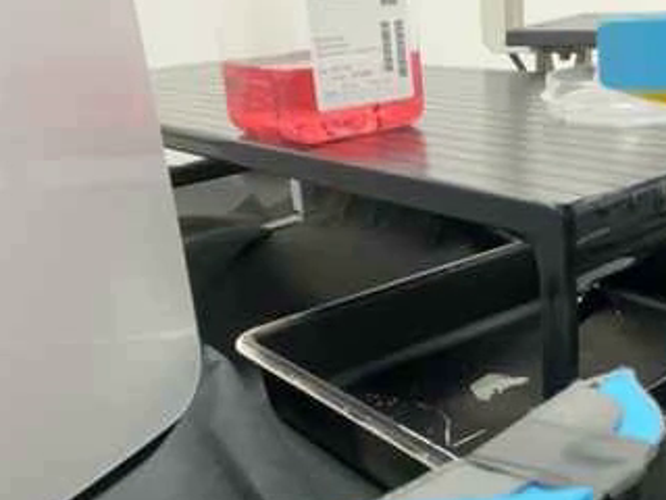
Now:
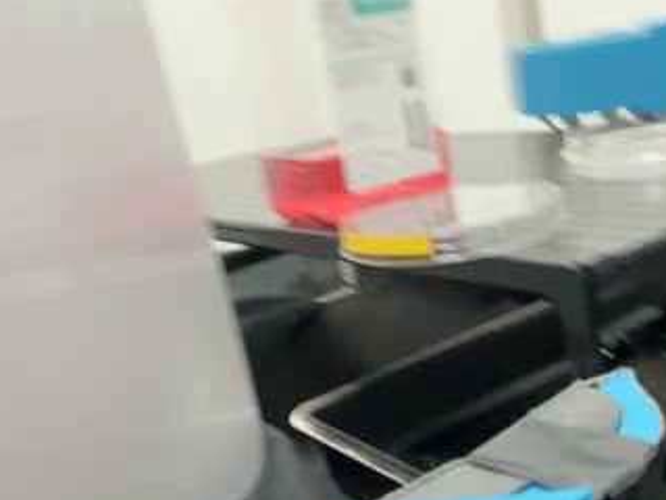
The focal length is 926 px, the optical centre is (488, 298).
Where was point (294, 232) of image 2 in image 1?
[255, 147]
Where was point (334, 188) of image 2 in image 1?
[301, 104]
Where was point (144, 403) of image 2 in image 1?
[80, 312]
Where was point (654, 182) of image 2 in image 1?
[629, 130]
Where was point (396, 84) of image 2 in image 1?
out of view
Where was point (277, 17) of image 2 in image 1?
out of view
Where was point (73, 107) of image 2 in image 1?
out of view
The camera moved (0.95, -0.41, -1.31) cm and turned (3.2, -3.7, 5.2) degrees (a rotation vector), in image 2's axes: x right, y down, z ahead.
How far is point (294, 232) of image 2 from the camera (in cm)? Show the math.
Same point in image 1: (255, 147)
Lens distortion: small
Corrected for the turn = (255, 147) rotated by (-3.2, 3.7, -5.2) degrees = (309, 220)
Disparity in x = 309 - 294 = 15 px
Pixels from centre = 309 - 488 = -179 px
Depth = (focal length * move right - pixels from centre * move ahead) / disparity = (926 * 0.95 - (-179) * (-1.31)) / 15 = (879.7 - 234.49) / 15 = 645.21 / 15 = 43.0 cm
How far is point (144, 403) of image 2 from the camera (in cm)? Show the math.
Same point in image 1: (80, 312)
Lens distortion: small
Corrected for the turn = (80, 312) rotated by (-3.2, 3.7, -5.2) degrees = (153, 396)
Disparity in x = 153 - 144 = 9 px, too small to triangulate
Estimated depth ~ 41.9 cm
